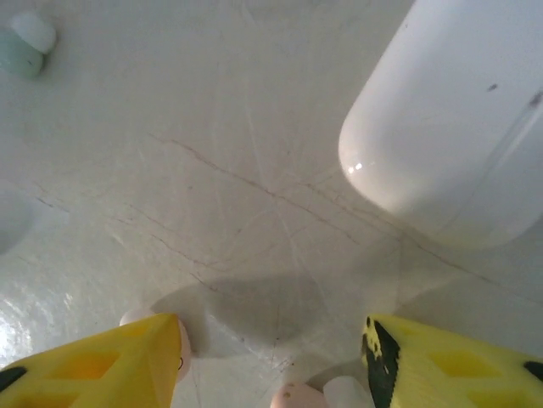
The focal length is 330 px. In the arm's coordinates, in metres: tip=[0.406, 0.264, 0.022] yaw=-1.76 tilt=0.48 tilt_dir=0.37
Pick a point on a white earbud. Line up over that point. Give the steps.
White earbud: pixel (344, 393)
Where the gripper would land: (280, 319)
Gap right in the picture ≈ 0.019 m
Gap up in the picture ≈ -0.021 m
Picture right, in the arm's axes = (cos(yaw), sin(yaw)) = (cos(-1.76), sin(-1.76)) = (-0.188, -0.982)
Picture up, in the arm's axes = (-sin(yaw), cos(yaw)) = (0.982, -0.188)
Move = gap right × picture right + gap up × picture up = 0.019 × (-0.188, -0.982) + (-0.021) × (0.982, -0.188) = (-0.024, -0.015) m
New position = tip + move = (0.406, 0.264) + (-0.024, -0.015) = (0.382, 0.249) m
Distance to move = √((-0.024)² + (-0.015)²) = 0.028 m
Lined up already (within 0.02 m)? 0.028 ≥ 0.02, so no
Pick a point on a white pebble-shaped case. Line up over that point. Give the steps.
White pebble-shaped case: pixel (450, 127)
Where the gripper would land: (280, 319)
Gap right in the picture ≈ 0.040 m
Gap up in the picture ≈ 0.050 m
Picture right, in the arm's axes = (cos(yaw), sin(yaw)) = (cos(-1.76), sin(-1.76)) = (-0.188, -0.982)
Picture up, in the arm's axes = (-sin(yaw), cos(yaw)) = (0.982, -0.188)
Move = gap right × picture right + gap up × picture up = 0.040 × (-0.188, -0.982) + 0.050 × (0.982, -0.188) = (0.042, -0.049) m
New position = tip + move = (0.406, 0.264) + (0.042, -0.049) = (0.448, 0.215) m
Distance to move = √(0.042² + (-0.049)²) = 0.065 m
Lined up already (within 0.02 m)? 0.065 ≥ 0.02, so no
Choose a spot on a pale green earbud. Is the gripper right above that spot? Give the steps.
Pale green earbud: pixel (25, 47)
Where the gripper would land: (280, 319)
Gap right in the picture ≈ -0.083 m
Gap up in the picture ≈ 0.088 m
Picture right, in the arm's axes = (cos(yaw), sin(yaw)) = (cos(-1.76), sin(-1.76)) = (-0.188, -0.982)
Picture up, in the arm's axes = (-sin(yaw), cos(yaw)) = (0.982, -0.188)
Move = gap right × picture right + gap up × picture up = -0.083 × (-0.188, -0.982) + 0.088 × (0.982, -0.188) = (0.102, 0.065) m
New position = tip + move = (0.406, 0.264) + (0.102, 0.065) = (0.508, 0.329) m
Distance to move = √(0.102² + 0.065²) = 0.121 m
Lined up (within 0.02 m)? 0.121 ≥ 0.02, so no
